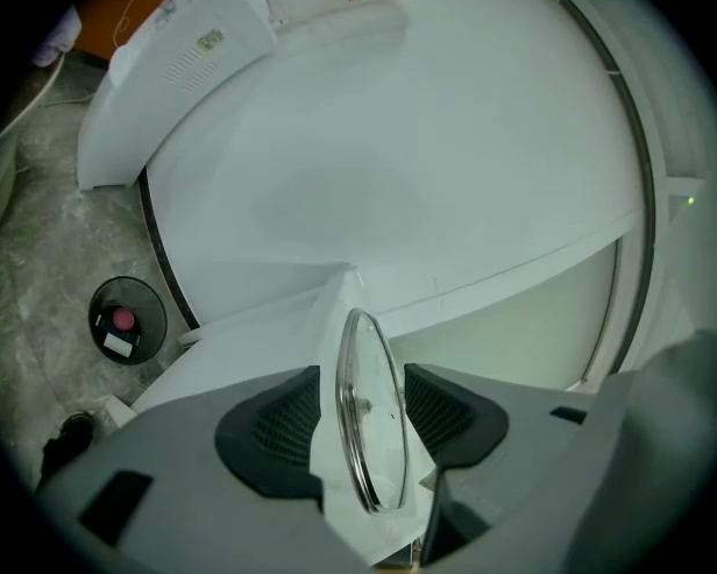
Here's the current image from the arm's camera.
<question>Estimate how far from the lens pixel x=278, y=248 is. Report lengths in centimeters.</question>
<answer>46.7cm, roughly.</answer>
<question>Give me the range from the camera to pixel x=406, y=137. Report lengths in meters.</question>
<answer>The camera is 0.351m from pixel x=406, y=137.</answer>
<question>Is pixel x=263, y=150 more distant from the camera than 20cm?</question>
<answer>Yes.</answer>
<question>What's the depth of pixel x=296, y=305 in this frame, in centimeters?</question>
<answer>About 44.4cm.</answer>
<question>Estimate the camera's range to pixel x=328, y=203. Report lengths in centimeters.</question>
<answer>I'd say 41.9cm.</answer>
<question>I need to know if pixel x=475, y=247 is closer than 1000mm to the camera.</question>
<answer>Yes.</answer>
